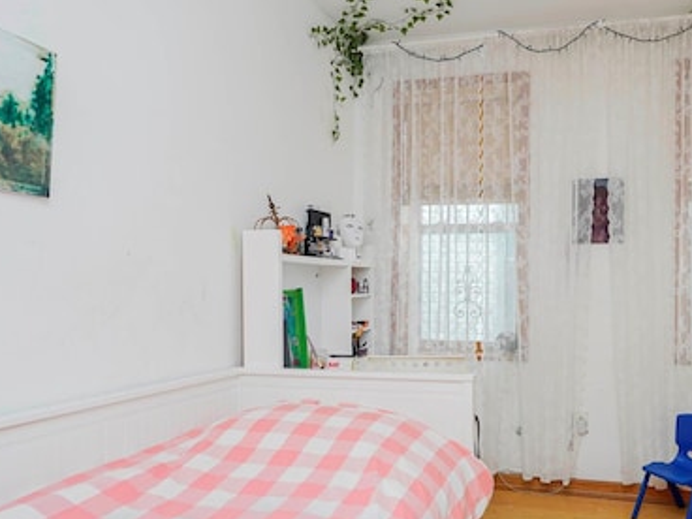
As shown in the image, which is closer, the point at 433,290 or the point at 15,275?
the point at 15,275

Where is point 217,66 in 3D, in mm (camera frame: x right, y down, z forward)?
(-509, -777, 2678)

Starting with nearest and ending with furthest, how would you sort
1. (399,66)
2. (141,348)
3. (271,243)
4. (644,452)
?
1. (141,348)
2. (271,243)
3. (644,452)
4. (399,66)

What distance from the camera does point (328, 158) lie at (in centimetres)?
365

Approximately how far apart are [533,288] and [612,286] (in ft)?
1.44

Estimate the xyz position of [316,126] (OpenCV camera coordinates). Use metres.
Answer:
(-0.15, -0.72, 3.54)

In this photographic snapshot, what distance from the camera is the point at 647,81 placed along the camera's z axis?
335 centimetres

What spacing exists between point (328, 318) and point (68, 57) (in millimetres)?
1879

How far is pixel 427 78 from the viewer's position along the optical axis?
3812 millimetres

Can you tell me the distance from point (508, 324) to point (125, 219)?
2.22 m

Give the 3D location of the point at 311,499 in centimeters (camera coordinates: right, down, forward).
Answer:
(-9, 62, 161)

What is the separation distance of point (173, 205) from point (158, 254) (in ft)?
0.65

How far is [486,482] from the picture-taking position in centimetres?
216

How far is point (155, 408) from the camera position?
218cm

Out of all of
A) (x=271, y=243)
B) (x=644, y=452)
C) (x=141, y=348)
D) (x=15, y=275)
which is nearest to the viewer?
(x=15, y=275)

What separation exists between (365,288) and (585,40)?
191 cm

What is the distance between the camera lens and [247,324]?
2671mm

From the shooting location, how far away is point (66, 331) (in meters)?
1.92

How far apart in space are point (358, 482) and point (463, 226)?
2232 mm

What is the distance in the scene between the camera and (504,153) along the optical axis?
3.61 metres

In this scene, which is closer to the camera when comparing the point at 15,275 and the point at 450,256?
the point at 15,275

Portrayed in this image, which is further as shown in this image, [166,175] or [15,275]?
[166,175]

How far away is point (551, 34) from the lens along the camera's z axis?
359 centimetres
